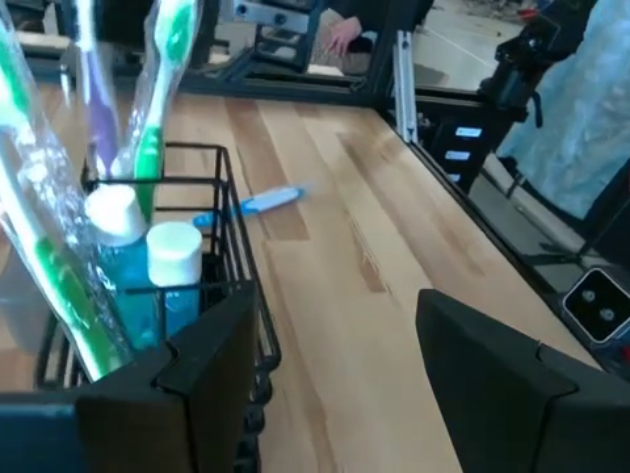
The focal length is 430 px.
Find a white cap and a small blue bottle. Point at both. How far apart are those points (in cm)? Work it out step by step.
White cap: pixel (175, 238), depth ≈ 17.7 cm
Small blue bottle: pixel (114, 214), depth ≈ 18.9 cm
Gap across the image ≈ 3.2 cm
Depth gap = 18.9 − 17.7 = 1.2 cm
Total distance = √(gap across the image² + depth gap²) = √(3.2² + 1.2²) = 3.4 cm
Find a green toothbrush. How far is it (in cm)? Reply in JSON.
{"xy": [175, 21], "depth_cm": 15.7}
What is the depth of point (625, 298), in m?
0.29
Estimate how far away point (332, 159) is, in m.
0.49
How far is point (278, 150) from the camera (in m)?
0.48
